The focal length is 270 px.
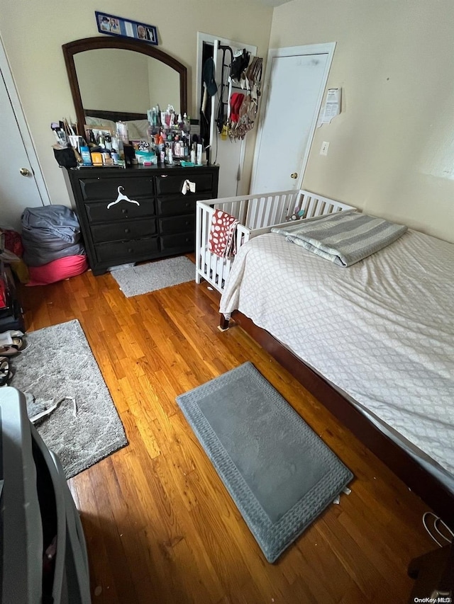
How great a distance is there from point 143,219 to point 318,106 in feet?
6.36

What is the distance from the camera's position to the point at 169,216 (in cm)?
260

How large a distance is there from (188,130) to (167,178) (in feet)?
2.05

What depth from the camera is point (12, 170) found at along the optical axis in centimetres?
219

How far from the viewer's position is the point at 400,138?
6.51ft

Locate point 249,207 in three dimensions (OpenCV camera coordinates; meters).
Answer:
(0.21, -0.90, 2.51)

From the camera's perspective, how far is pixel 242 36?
2623 millimetres

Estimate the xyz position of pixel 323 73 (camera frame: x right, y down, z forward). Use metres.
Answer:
(0.86, -2.02, 2.35)

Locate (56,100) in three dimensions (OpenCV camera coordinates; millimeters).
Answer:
(-1366, -1618, 2123)

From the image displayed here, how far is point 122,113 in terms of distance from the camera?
7.67 feet

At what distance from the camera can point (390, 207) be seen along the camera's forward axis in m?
2.15

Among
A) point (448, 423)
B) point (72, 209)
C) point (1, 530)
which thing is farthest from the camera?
point (72, 209)

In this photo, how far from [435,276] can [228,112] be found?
8.49ft

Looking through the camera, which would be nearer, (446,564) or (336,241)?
(446,564)

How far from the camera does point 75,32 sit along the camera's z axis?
1988 mm

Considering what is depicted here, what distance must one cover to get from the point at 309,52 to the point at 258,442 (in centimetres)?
323

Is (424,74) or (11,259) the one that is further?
(11,259)

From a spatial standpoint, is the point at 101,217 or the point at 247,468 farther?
the point at 101,217

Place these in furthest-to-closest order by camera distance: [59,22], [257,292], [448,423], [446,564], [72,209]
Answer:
[72,209]
[59,22]
[257,292]
[448,423]
[446,564]

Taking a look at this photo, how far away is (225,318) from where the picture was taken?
6.51ft

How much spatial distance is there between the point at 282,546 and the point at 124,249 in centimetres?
240

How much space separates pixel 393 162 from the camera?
206 cm

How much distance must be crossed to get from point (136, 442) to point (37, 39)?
2.82 metres
